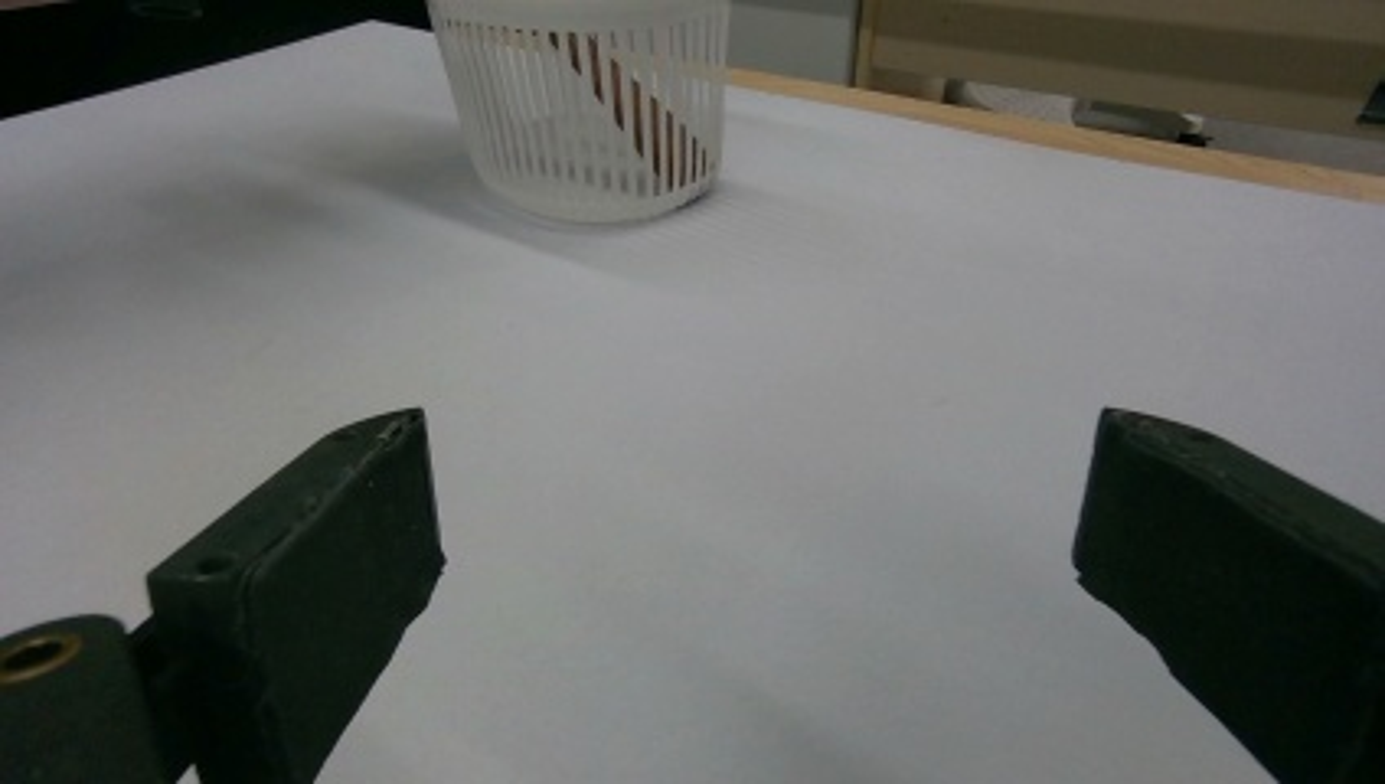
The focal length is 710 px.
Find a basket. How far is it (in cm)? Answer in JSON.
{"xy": [589, 76], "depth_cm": 27.3}
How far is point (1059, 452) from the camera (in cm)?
21.0
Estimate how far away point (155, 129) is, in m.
0.44
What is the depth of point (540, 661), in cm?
16.3
